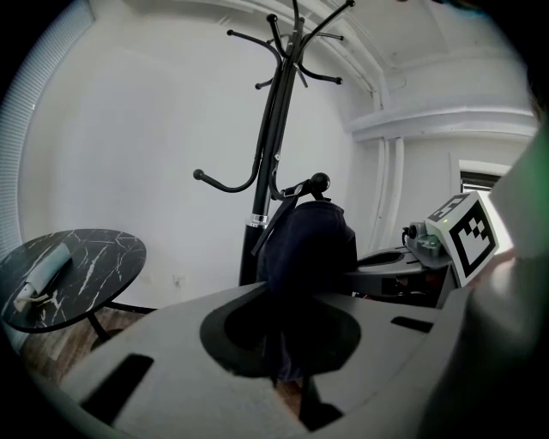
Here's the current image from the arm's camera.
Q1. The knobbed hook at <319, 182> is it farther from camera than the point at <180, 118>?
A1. nope

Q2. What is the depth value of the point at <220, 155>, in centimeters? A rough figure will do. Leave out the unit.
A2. 73

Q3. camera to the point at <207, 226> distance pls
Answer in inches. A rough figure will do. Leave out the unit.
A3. 31

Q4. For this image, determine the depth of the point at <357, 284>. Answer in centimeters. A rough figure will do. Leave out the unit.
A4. 12

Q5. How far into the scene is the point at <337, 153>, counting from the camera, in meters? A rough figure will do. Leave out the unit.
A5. 1.18

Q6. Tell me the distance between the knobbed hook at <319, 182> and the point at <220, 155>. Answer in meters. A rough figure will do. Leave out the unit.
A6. 0.79

